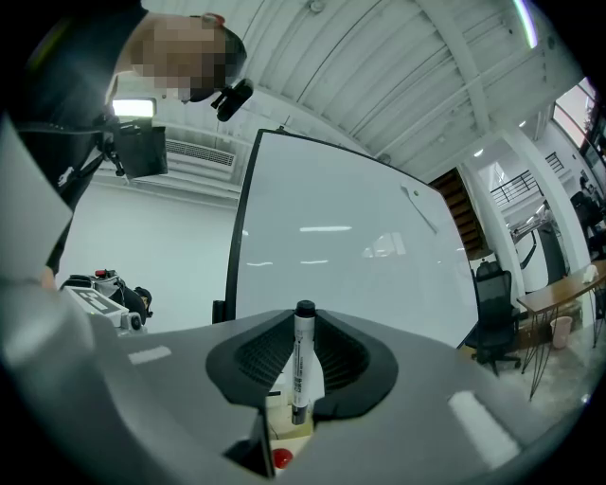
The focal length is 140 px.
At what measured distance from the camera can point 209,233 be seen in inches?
78.79

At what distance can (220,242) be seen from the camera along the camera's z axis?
2052mm

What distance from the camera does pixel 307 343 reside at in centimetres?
10.0

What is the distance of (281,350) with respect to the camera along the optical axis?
0.082m

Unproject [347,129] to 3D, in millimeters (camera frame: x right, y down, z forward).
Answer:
(531, -1373, 1461)

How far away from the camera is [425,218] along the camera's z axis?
53.8cm

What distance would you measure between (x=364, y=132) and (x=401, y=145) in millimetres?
636

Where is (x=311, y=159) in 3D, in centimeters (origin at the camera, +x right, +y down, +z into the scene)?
(2.1, -27.8, 45.1)

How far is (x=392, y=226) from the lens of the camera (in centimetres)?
43.7

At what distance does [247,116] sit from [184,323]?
8.805ft

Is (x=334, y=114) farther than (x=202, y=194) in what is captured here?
No

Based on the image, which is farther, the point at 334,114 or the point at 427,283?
the point at 334,114

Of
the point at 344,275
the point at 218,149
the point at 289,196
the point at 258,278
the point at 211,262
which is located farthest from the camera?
the point at 211,262

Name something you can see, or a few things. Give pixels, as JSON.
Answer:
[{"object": "red knob", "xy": [281, 458]}, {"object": "cream box", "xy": [283, 433]}]

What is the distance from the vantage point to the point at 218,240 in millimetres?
2046

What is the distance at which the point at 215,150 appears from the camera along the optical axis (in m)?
1.474

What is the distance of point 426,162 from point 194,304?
4028 millimetres

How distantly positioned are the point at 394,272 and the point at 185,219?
2.624 m
